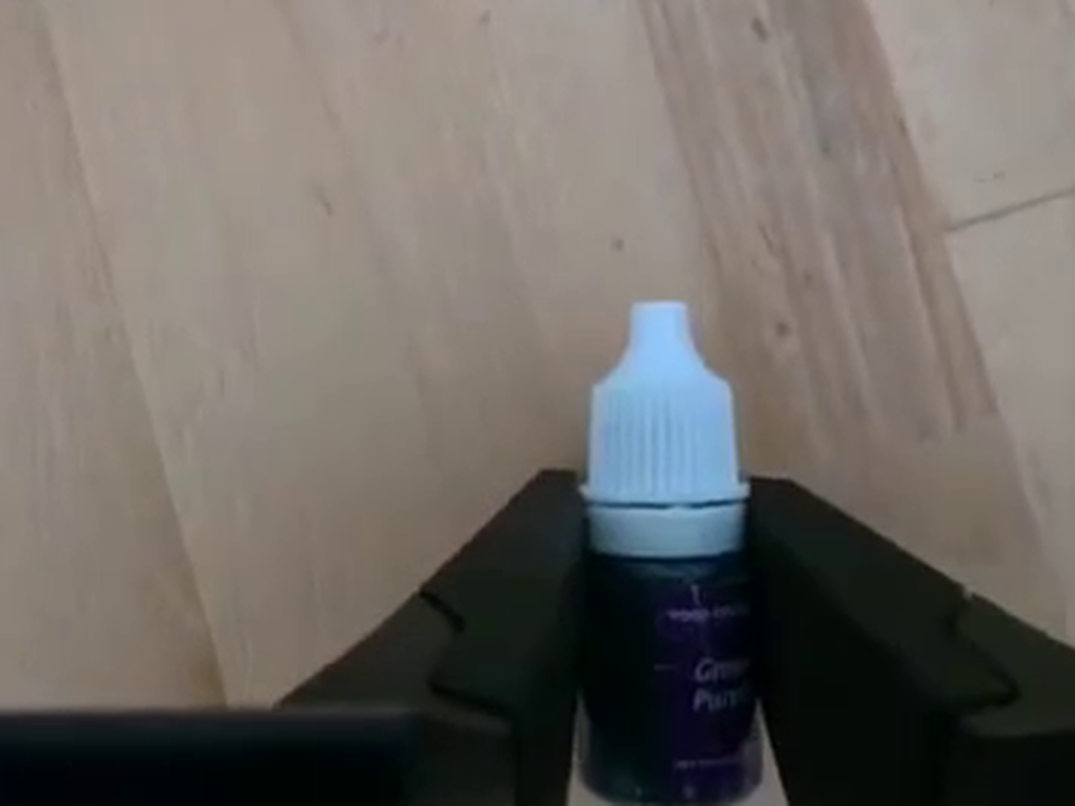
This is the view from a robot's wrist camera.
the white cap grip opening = 14 mm
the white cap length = 20 mm
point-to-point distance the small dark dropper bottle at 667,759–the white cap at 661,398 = 33 mm
